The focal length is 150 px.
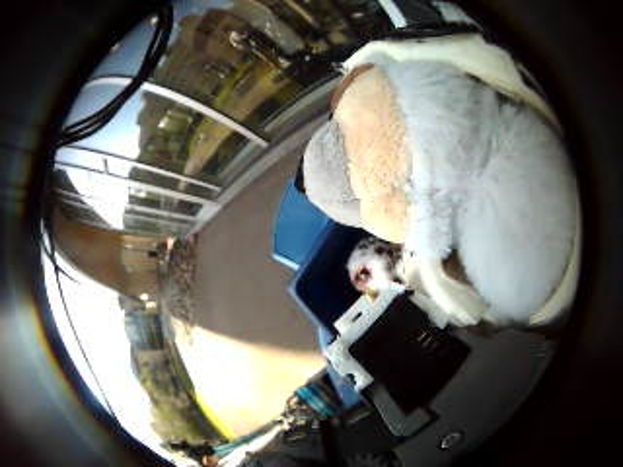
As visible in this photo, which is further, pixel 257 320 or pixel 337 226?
pixel 257 320

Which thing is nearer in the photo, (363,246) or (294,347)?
(363,246)

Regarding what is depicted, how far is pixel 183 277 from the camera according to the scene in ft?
11.157

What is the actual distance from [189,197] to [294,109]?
204.5 centimetres

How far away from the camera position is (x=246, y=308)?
5.302 ft

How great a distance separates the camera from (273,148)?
138.4 centimetres

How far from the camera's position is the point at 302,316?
3.818 feet

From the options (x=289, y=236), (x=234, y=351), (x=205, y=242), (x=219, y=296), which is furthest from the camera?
(x=205, y=242)

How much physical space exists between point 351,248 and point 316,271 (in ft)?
0.265

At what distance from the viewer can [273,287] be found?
4.580 feet

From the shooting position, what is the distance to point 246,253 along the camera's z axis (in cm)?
173.5

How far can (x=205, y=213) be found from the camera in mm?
2427

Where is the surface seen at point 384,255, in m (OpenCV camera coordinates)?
(0.091, 0.032, 0.170)

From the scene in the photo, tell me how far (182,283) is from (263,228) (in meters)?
4.196

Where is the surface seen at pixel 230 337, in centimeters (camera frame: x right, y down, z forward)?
(-125.1, 168.7, 179.4)

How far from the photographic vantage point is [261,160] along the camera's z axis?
154.3 cm

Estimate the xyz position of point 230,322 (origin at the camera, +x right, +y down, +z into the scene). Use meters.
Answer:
(-1.203, 1.387, 1.817)

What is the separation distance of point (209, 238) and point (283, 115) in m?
2.594

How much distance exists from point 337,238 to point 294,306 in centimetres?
123.1

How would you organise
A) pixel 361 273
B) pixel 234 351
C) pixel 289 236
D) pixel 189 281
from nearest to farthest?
pixel 361 273, pixel 289 236, pixel 234 351, pixel 189 281

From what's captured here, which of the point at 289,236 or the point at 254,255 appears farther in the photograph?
the point at 254,255

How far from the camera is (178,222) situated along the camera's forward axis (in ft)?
8.466

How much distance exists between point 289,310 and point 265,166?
1594mm
